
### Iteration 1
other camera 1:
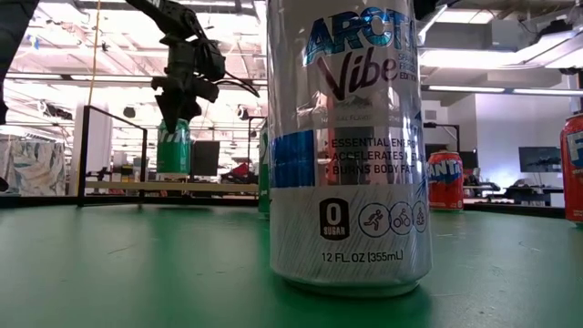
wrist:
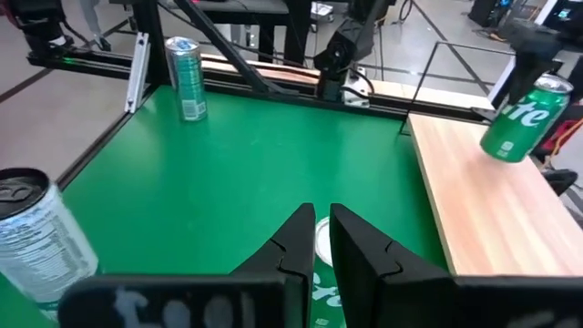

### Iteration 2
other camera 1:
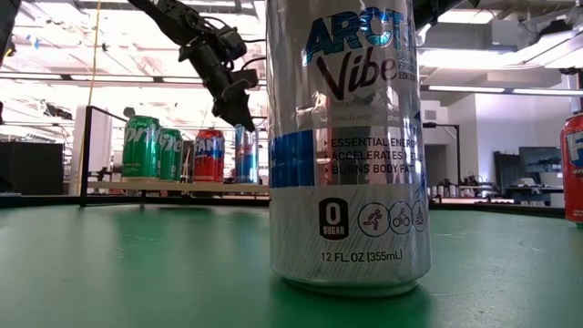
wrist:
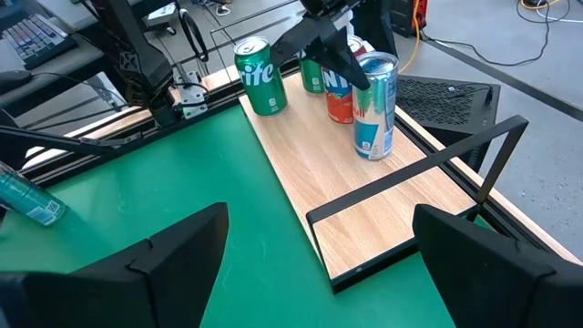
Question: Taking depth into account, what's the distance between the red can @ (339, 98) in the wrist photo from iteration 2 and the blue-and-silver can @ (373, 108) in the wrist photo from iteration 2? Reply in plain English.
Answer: The distance separating the red can @ (339, 98) in the wrist photo from iteration 2 and the blue-and-silver can @ (373, 108) in the wrist photo from iteration 2 is roughly 93 millimetres.

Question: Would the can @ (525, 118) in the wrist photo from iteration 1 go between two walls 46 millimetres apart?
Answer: No

